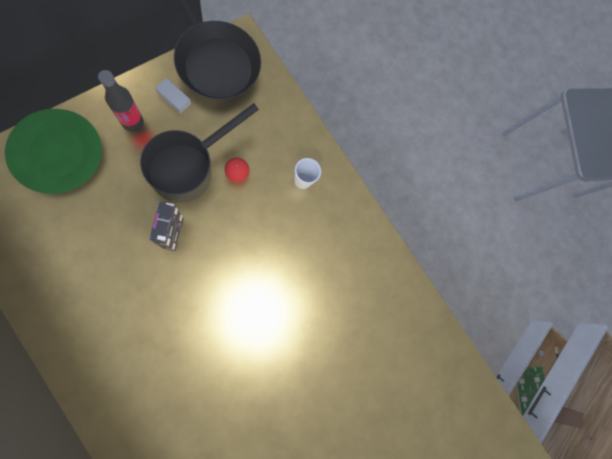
Checking: how far is the pan near (x=216, y=58) from my camera right now? Answer: about 118.4 centimeters
Can you tell if the bottle near (x=121, y=102) is closer to the camera than point (x=247, y=46)? Answer: yes
Depth to point (x=377, y=426), please. Answer: about 108.6 centimeters
Could you tell me how far apart the pan near (x=216, y=58) and the bottle near (x=121, y=102) really are? Answer: about 34.0 centimeters
How much is the distance from point (x=247, y=46) to point (x=243, y=180)? Answer: about 40.7 centimeters
Which is farther out, point (x=126, y=67) or the block near (x=173, y=96)? Answer: point (x=126, y=67)
Estimate, in the real 3D scene, the distance from the plate near (x=53, y=151) to point (x=122, y=69). Answer: about 76.2 centimeters
Please tell me the depth of point (x=243, y=180) as seen from the camera. Answer: about 110.5 centimeters
